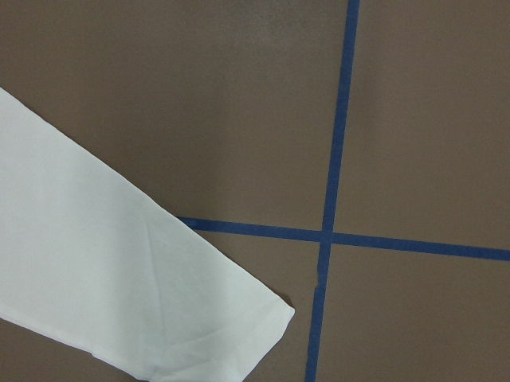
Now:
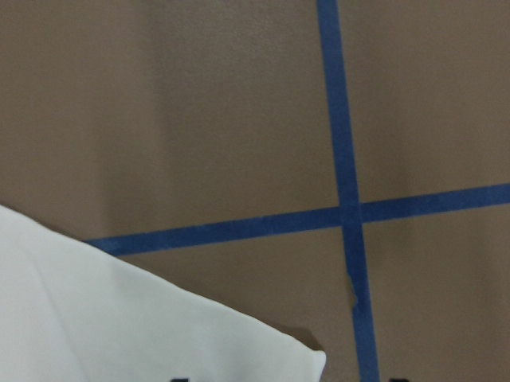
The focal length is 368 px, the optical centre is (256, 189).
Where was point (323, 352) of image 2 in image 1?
[294, 309]
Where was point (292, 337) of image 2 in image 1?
[279, 296]
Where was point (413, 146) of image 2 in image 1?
[369, 208]
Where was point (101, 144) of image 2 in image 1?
[200, 166]
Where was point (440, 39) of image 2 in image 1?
[397, 154]
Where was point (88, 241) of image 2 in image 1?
[179, 217]
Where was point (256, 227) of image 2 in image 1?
[273, 232]
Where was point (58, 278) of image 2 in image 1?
[158, 234]
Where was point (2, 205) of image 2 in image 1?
[136, 186]
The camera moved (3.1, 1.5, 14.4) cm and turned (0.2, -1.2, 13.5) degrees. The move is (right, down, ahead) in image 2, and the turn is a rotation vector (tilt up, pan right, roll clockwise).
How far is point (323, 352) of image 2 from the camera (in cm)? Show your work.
Same point in image 1: (294, 309)
Lens distortion: small
Corrected for the turn = (294, 309) rotated by (-0.2, 1.2, -13.5) degrees = (329, 298)
Parallax in y = 298 - 352 = -54 px
Pixels from centre = 298 - 189 = 109 px
Depth = (focal length * move down - pixels from centre * move ahead) / parallax = (368 * 1.5 - 109 * 14.4) / (-54) = (552 - 1569.6) / (-54) = -1017.6 / (-54) = 18.8 cm
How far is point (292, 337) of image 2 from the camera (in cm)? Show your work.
Same point in image 1: (279, 296)
Lens distortion: small
Corrected for the turn = (279, 296) rotated by (-0.2, 1.2, -13.5) degrees = (311, 288)
Parallax in y = 288 - 337 = -49 px
Pixels from centre = 288 - 189 = 99 px
Depth = (focal length * move down - pixels from centre * move ahead) / parallax = (368 * 1.5 - 99 * 14.4) / (-49) = (552 - 1425.6) / (-49) = -873.6 / (-49) = 17.8 cm
